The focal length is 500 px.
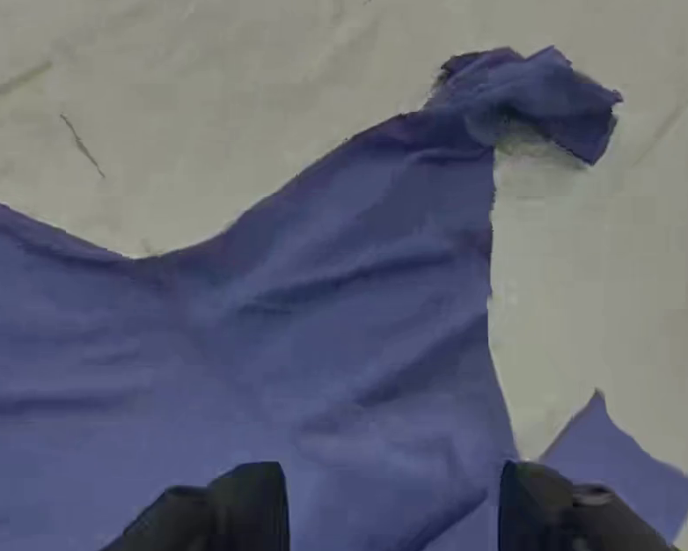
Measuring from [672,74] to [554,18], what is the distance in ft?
0.38

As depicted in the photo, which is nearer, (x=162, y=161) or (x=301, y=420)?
(x=301, y=420)

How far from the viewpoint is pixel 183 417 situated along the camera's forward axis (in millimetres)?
208

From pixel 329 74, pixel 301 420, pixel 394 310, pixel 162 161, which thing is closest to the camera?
pixel 301 420

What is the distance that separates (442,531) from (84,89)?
346mm

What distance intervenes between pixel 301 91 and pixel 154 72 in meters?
0.11

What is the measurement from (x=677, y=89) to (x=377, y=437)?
1.206ft

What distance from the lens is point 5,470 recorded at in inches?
7.57

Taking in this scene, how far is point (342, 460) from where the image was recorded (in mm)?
201

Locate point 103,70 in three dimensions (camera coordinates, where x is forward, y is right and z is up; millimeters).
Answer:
(318, -178, 144)

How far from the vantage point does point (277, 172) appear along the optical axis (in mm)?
275

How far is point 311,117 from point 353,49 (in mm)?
76

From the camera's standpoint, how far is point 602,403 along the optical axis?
21.3 centimetres

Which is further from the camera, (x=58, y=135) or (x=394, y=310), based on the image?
(x=58, y=135)

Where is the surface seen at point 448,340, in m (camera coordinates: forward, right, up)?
(0.228, 0.048, -0.030)

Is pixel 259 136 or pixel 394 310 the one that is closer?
pixel 394 310

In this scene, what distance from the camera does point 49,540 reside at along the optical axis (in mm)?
179

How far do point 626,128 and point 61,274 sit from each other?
37.1cm

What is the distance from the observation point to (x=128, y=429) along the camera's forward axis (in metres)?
0.20

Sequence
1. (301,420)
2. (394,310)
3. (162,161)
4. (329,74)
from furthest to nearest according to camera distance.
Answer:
(329,74)
(162,161)
(394,310)
(301,420)

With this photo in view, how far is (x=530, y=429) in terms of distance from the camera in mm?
208

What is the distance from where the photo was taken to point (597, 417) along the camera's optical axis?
0.688ft

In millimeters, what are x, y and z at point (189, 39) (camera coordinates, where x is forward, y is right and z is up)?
(335, -119, 173)
